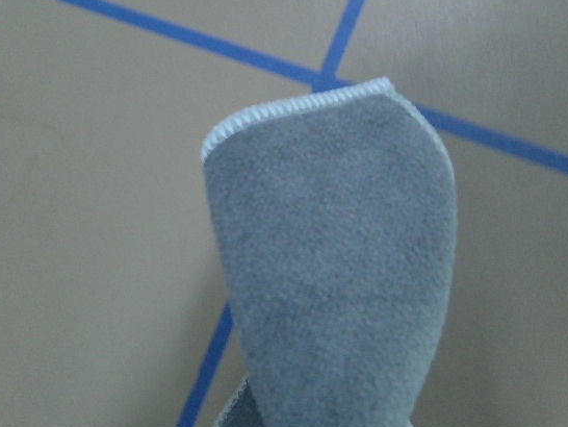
From the look of it, the spot at column 515, row 68 is 27.9 centimetres from the camera.
From the look of it, the spot at column 470, row 293 is 26.9 centimetres from the camera.
From the look of it, the spot at column 34, row 155 is 32.2 centimetres from the camera.
From the look of it, the spot at column 299, row 59 is 30.0 centimetres from the camera.
From the look of it, the spot at column 113, row 49 is 32.1 centimetres from the camera.
From the look of it, the spot at column 143, row 299 is 29.9 centimetres from the camera.
The distance between the lens and the spot at column 115, row 135 is 31.4 centimetres.
